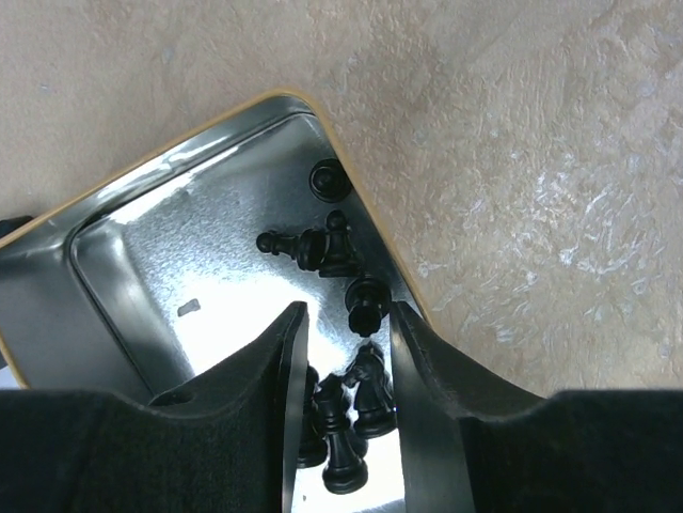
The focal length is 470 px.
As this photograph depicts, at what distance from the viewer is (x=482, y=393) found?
0.075 metres

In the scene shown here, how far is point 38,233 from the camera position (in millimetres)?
149

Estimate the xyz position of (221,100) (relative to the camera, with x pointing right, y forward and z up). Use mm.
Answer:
(-44, 172, 57)

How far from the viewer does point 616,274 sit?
6.86 inches

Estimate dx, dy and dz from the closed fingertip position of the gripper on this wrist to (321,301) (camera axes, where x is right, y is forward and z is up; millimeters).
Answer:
(-10, 30, 0)

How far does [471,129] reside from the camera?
16.8 centimetres

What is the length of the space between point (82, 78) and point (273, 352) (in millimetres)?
140

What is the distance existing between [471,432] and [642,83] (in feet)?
0.558

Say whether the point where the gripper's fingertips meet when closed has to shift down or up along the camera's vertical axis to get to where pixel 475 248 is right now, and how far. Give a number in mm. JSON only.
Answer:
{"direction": "up", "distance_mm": 21}

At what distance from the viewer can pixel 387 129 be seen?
17.0 cm

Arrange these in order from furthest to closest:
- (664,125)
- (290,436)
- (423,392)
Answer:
(664,125)
(290,436)
(423,392)

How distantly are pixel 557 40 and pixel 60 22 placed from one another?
0.179m

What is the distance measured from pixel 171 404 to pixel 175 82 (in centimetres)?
13.8

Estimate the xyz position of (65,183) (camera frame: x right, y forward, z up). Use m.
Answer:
(-0.106, 0.180, 0.028)

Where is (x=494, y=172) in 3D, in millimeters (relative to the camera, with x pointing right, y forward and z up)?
(57, 170, 31)

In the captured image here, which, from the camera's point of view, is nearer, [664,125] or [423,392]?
[423,392]

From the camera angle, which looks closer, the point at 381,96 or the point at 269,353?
the point at 269,353

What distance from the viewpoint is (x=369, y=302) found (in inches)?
6.18

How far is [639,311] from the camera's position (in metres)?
0.176

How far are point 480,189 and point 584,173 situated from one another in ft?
0.127

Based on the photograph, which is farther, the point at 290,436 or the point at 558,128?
the point at 558,128

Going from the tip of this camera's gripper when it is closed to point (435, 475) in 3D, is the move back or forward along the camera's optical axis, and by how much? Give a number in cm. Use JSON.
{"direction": "back", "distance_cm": 8.3}

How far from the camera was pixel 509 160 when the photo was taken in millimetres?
169

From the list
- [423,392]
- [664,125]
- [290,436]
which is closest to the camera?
[423,392]

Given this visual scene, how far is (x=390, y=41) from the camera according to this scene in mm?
165

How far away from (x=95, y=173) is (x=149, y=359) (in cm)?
7.6

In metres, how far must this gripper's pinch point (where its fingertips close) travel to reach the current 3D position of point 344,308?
0.030
